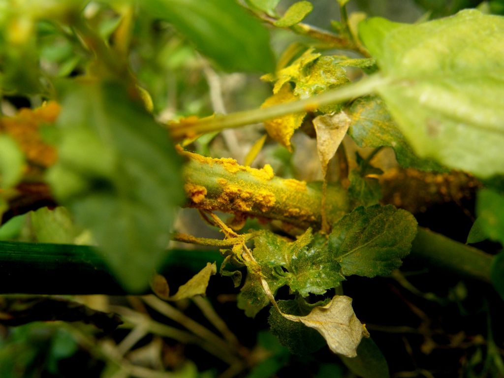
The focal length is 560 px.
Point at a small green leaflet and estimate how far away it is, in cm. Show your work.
Pixel: (117, 177)
Edges: (88, 82), (147, 285)
Span in pixels = sqrt((147 - 88)^2 + (285 - 82)^2) = 211 px
True span ≈ 2.9 cm
Depth = focal length * true span / span in pixels = 560 * 2.9 / 211 = 7.7 cm
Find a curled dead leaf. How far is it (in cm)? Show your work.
Pixel: (335, 326)
Edges: (282, 313), (360, 339)
Span in pixels = sqrt((360 - 282)^2 + (339 - 313)^2) = 82 px
True span ≈ 1.6 cm
Depth = focal length * true span / span in pixels = 560 * 1.6 / 82 = 10.9 cm
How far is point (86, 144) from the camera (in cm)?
7.7
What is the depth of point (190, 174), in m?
0.109
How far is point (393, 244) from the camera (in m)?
0.114
